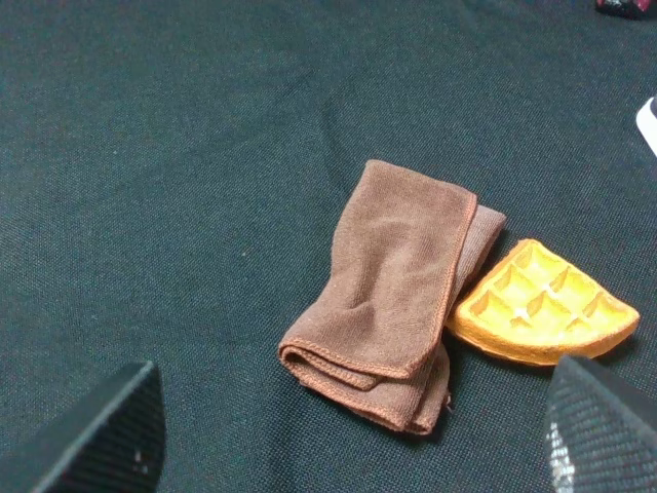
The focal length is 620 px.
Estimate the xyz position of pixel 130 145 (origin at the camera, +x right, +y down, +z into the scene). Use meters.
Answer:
(-0.134, -0.066, 0.428)

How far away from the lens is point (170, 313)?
35.2 centimetres

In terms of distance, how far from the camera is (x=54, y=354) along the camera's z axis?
33.9 centimetres

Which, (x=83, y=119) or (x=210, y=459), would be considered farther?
(x=83, y=119)

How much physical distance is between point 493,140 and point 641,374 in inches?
6.98

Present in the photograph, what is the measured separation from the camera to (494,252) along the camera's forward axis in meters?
0.373

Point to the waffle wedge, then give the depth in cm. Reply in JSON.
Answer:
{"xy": [542, 306], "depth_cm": 33.5}

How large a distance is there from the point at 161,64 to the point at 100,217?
14.9 centimetres

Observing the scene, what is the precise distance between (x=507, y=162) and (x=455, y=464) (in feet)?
0.667

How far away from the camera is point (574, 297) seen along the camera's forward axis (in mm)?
335

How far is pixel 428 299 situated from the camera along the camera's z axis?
325mm

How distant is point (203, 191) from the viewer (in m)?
0.403

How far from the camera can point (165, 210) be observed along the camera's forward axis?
39.5cm

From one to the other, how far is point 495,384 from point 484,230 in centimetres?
8.5

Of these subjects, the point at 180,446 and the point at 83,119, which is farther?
the point at 83,119

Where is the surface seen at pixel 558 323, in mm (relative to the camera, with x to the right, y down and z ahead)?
(121, 42, 328)

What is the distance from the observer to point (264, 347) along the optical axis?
0.339m

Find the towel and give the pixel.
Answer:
[395,287]
